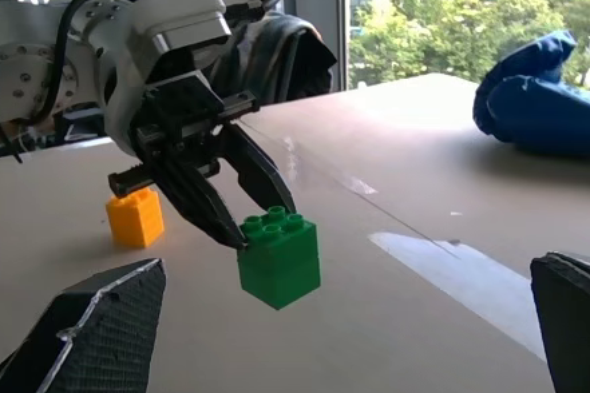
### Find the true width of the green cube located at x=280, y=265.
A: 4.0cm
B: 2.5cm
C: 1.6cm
A: 4.0cm

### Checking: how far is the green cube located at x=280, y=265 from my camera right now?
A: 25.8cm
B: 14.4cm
A: 25.8cm

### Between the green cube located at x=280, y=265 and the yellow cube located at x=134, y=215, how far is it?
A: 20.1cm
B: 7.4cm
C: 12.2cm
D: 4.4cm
A: 20.1cm

